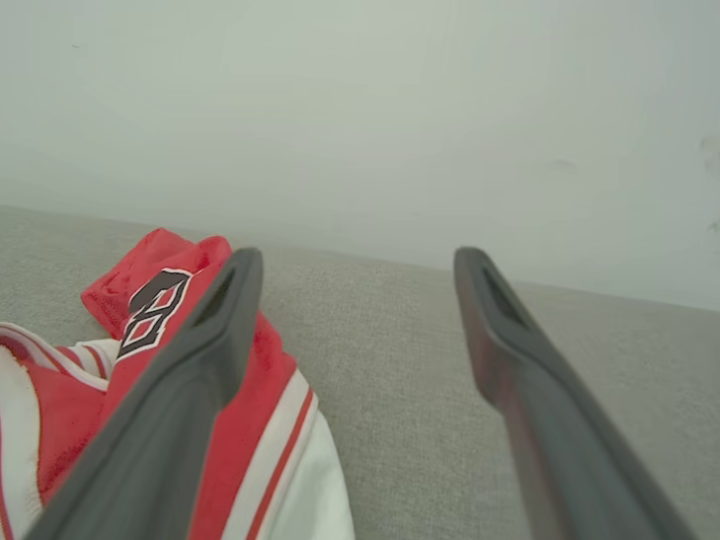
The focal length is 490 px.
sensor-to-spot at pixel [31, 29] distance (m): 0.62
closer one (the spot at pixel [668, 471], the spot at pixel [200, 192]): spot at pixel [668, 471]
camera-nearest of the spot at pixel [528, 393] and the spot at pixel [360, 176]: spot at pixel [528, 393]
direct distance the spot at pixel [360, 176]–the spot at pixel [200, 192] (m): 0.24
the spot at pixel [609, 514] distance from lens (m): 0.06
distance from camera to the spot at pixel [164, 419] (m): 0.07
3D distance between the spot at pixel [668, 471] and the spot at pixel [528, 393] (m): 0.26
